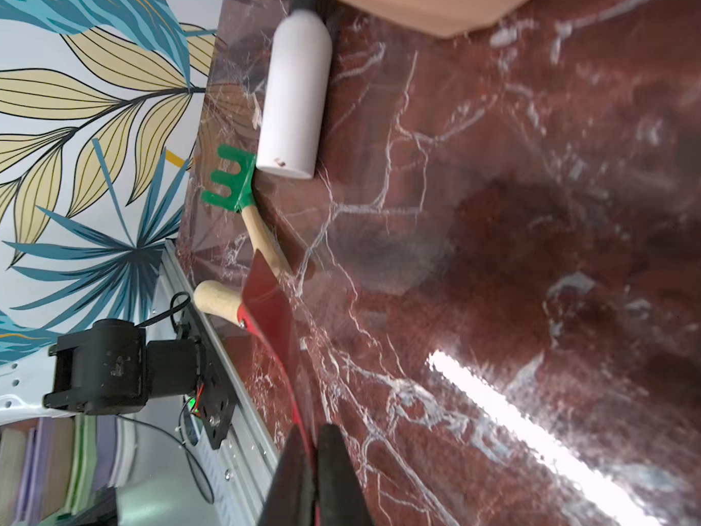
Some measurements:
Operator: What's the range from the camera to the white bottle seen at 295,102, in millimeters?
Robot: 252
Operator: By what amount is the dark green rake seen at 230,182 deeper than the point at 659,250, in millimeters?
Robot: 237
Operator: what depth is the point at 82,52 at
Answer in millimeters.
Robot: 458
